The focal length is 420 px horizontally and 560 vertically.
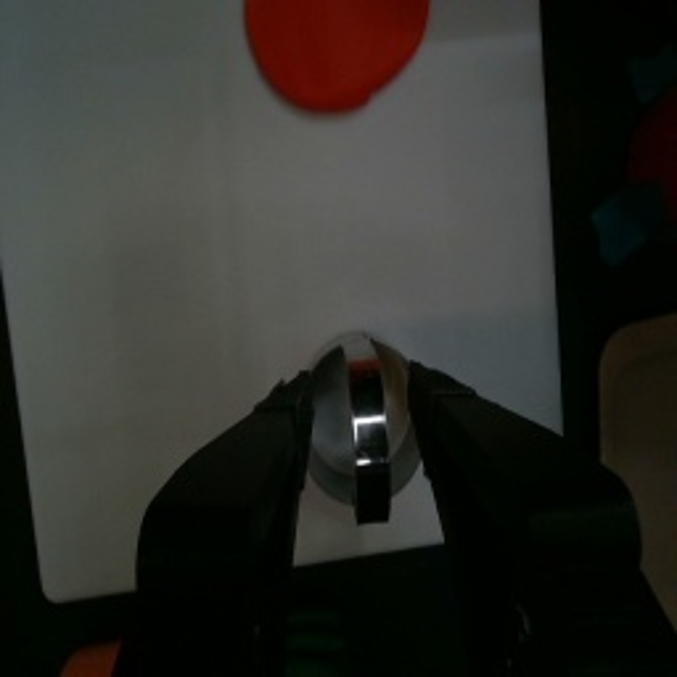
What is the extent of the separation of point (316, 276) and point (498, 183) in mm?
96

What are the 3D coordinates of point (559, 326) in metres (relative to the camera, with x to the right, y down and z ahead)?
(0.113, -0.005, 0.209)

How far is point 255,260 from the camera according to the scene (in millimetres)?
204

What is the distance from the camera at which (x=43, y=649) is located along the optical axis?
22.9 centimetres

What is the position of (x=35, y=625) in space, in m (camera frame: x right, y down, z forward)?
(-0.166, 0.118, 0.227)

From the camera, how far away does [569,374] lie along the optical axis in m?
0.210

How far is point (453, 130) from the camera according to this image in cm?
20.1

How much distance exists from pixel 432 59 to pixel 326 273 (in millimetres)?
93

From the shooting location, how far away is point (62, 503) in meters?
0.210

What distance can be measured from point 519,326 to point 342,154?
109 millimetres

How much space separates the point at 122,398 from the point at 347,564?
0.434 feet

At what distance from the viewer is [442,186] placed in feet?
0.665

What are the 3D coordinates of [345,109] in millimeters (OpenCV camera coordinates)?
(4, -83, 199)

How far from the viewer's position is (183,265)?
0.669ft

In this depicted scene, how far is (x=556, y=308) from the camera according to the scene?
207 millimetres

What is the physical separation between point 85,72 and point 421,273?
7.05 inches

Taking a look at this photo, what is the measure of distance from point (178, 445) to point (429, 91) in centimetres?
18.1

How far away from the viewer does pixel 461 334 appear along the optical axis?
20.7 cm
